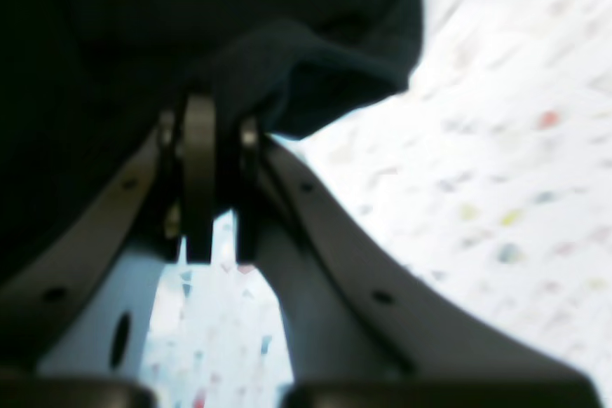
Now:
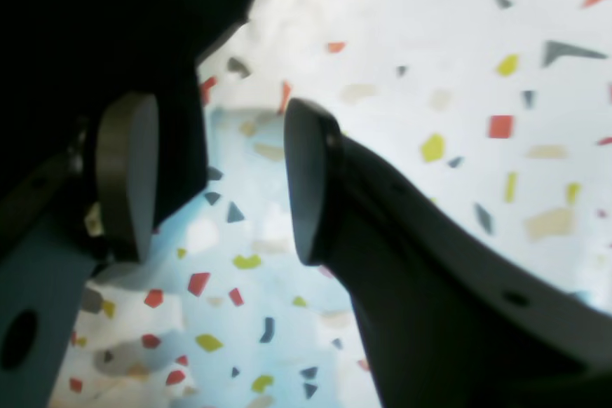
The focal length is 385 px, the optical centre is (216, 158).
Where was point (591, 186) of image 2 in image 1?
[368, 132]
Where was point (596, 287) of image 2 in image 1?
[378, 204]
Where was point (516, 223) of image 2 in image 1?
[323, 157]
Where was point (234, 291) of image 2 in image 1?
hidden
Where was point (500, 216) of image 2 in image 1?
[312, 152]
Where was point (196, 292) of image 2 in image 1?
hidden
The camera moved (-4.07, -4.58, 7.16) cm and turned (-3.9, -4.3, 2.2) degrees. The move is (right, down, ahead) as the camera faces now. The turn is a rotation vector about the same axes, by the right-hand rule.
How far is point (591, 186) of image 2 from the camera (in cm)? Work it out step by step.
Same point in image 1: (368, 132)
Lens distortion: small
With the camera's turn undone = (368, 132) rotated by (3.9, 4.3, -2.2) degrees = (402, 98)
Parallax in x = 402 - 591 = -189 px
Pixels from centre = 402 - 216 = 186 px
Depth = (focal length * move right - pixels from centre * move ahead) / parallax = (385 * (-4.07) - 186 * 7.16) / (-189) = (-1566.95 - 1331.76) / (-189) = -2898.71 / (-189) = 15.3 cm
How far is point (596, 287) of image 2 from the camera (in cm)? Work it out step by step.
Same point in image 1: (378, 204)
Lens distortion: too large to triangulate
Depth: about 15.8 cm
